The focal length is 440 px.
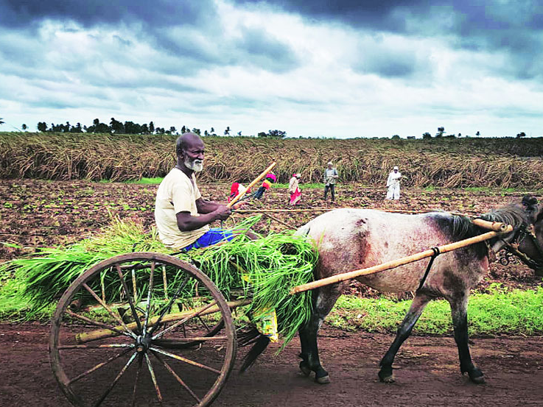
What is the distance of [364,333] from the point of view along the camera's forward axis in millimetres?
5734

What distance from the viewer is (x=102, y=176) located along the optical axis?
2680 centimetres

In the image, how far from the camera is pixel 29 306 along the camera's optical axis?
178 inches

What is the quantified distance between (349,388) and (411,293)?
3.58 m

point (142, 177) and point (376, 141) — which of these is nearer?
point (142, 177)

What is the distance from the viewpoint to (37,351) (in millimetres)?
4978

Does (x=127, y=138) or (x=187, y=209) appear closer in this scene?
(x=187, y=209)

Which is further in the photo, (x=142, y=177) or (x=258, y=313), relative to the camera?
(x=142, y=177)

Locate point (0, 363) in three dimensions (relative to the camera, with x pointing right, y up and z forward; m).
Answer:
(-2.82, -1.67, 4.64)

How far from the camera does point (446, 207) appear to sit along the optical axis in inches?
677

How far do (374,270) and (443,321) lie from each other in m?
2.78

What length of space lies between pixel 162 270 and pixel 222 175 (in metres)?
24.6

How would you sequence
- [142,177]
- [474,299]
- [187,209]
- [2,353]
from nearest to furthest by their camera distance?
[187,209]
[2,353]
[474,299]
[142,177]

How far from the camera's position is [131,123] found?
208ft

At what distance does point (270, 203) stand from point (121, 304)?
1416cm

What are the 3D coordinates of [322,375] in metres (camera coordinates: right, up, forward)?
(0.50, -1.70, 4.30)

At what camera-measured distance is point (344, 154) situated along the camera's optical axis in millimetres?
32205

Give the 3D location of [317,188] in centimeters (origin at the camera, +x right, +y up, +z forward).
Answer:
(279, 94, 2662)

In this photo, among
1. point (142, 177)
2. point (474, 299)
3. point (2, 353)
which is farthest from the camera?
point (142, 177)

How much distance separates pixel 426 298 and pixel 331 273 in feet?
3.90

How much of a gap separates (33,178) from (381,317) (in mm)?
25348

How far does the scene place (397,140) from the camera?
151 ft

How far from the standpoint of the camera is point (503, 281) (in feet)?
26.4
